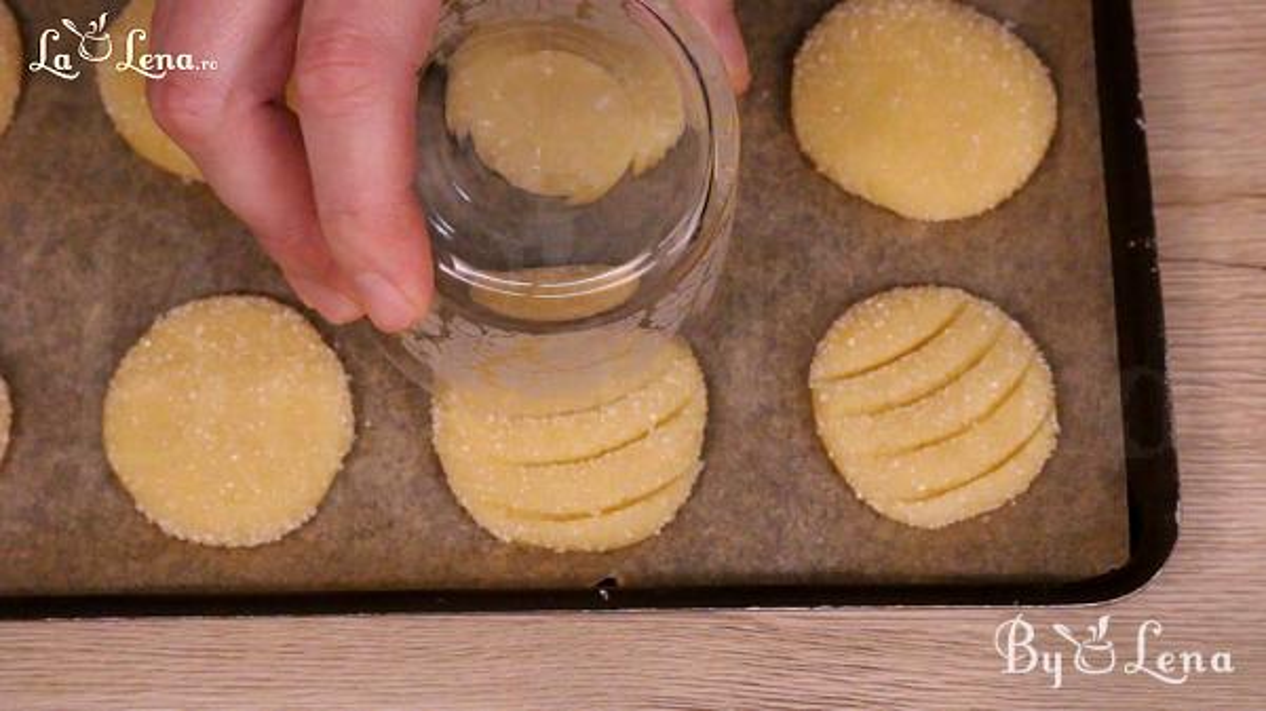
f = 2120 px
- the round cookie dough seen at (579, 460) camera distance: 510 mm
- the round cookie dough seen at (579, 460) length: 61 mm
